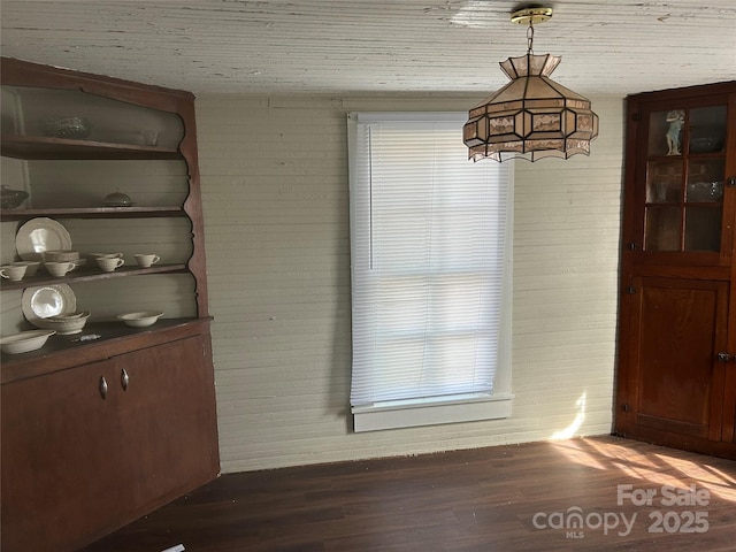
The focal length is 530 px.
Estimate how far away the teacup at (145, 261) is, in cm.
279.7
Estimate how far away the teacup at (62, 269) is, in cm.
245.9
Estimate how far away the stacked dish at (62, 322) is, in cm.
258.8
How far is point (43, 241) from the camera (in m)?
2.664
